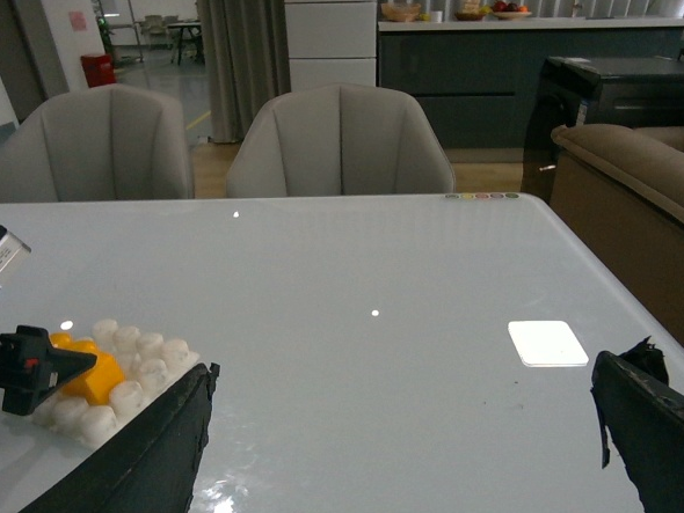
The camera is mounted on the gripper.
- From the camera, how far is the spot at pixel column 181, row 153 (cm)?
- about 100.5 cm
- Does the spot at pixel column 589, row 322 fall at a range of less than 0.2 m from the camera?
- no
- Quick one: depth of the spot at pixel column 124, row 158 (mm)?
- about 1064 mm
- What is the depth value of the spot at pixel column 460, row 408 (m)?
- about 0.427 m
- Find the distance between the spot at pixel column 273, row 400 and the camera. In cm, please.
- about 44.0 cm
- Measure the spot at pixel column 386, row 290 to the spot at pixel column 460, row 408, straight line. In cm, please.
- about 21.5 cm
